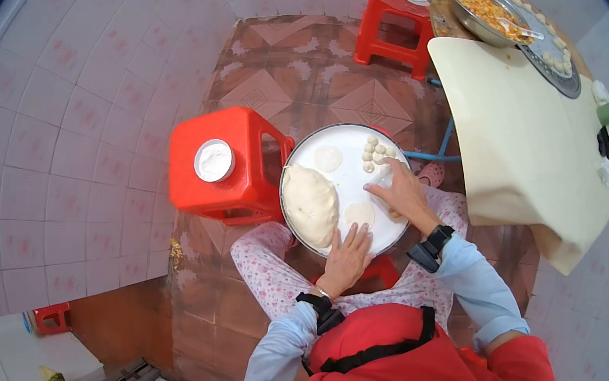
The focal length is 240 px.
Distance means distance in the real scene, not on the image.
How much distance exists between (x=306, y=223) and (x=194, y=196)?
0.339m

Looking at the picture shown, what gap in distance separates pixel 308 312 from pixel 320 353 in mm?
101

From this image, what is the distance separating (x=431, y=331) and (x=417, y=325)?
0.119 ft

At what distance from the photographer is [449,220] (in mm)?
529

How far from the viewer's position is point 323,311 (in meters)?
0.419

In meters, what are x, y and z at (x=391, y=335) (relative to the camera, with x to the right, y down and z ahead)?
(0.152, 0.248, 0.337)

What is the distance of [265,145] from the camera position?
1162mm

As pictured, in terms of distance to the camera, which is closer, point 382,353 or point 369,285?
point 382,353

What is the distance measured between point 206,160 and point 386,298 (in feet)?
1.880

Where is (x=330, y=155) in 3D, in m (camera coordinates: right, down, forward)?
(0.066, -0.089, 0.595)

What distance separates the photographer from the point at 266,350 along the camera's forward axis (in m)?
0.326

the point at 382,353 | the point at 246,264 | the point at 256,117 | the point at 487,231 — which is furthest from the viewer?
the point at 487,231

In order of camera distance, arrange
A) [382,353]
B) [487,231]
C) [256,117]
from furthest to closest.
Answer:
[487,231]
[256,117]
[382,353]

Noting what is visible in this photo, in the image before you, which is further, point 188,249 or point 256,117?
point 188,249

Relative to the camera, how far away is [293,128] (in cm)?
113.4

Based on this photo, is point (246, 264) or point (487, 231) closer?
point (246, 264)

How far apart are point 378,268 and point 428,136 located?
694 mm

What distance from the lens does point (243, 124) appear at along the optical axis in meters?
0.656

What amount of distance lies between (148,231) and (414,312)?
1.125 metres

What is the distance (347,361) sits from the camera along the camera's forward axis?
0.331m

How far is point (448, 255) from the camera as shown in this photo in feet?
1.150

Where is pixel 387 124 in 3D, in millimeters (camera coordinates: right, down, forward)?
(402, -326, 1090)

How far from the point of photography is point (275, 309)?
1.711 ft
